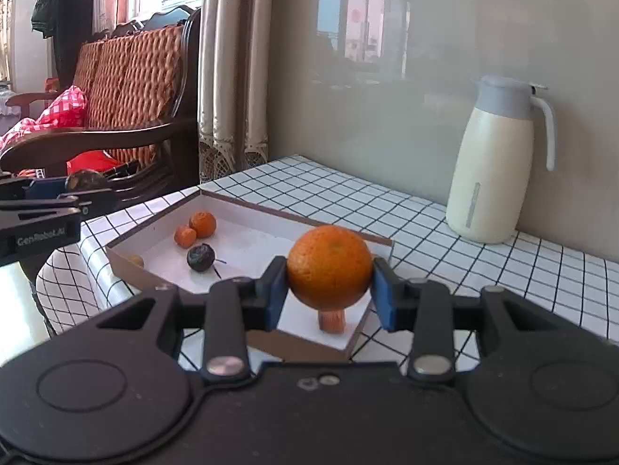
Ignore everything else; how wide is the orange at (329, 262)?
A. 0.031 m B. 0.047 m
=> A
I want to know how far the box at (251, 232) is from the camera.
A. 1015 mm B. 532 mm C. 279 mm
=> B
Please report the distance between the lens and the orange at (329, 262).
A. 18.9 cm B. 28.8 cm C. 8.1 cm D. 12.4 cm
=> D
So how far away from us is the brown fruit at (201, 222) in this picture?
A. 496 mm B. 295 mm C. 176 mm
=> A
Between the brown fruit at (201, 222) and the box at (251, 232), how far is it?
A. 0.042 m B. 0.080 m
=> B
